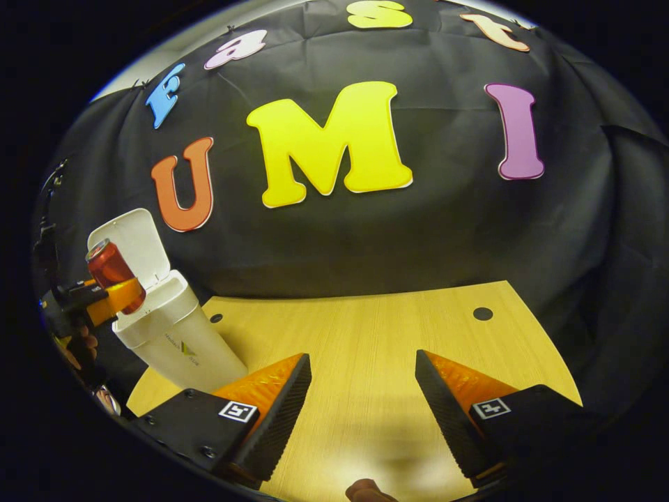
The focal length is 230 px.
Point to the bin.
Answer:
[174,335]

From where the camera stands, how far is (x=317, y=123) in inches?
17.13

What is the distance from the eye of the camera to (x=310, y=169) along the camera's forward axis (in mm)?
485

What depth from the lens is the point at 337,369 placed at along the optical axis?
1.393 ft

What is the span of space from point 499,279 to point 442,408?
2.132 ft

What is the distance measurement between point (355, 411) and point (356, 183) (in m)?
0.535

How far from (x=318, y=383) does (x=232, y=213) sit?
0.536 metres

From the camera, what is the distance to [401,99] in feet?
1.201

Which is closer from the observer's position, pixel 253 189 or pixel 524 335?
pixel 524 335

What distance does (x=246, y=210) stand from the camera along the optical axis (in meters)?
0.568

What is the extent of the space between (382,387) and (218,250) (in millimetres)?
626

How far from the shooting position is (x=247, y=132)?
481 millimetres

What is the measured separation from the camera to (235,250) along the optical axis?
24.94 inches

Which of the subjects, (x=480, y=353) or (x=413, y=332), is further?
(x=413, y=332)

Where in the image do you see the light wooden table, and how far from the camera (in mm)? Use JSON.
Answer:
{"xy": [376, 348], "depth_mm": 458}

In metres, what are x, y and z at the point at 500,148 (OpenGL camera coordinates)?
(0.362, 0.274, -0.347)

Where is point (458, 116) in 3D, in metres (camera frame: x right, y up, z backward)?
(0.256, 0.345, -0.348)

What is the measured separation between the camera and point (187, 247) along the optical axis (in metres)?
0.671

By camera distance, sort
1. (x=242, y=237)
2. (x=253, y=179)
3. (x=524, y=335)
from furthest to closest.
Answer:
(x=242, y=237) > (x=253, y=179) > (x=524, y=335)
